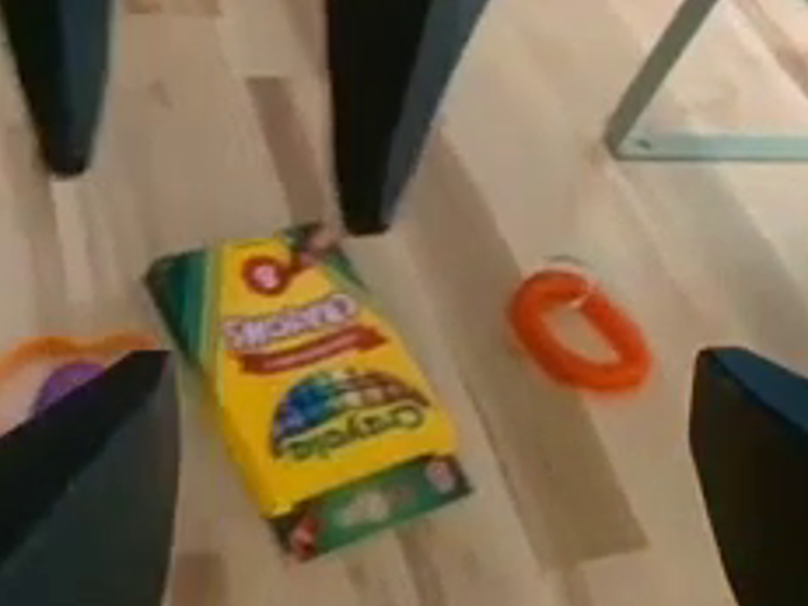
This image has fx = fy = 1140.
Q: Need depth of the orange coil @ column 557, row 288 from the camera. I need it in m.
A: 0.438 metres
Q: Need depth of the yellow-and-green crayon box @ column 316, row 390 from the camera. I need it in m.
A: 0.369 metres
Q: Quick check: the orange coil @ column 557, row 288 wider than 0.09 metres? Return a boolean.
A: False
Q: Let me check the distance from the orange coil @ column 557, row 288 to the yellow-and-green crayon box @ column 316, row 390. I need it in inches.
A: 4.6 inches
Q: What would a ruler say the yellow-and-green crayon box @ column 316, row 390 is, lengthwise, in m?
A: 0.110 metres
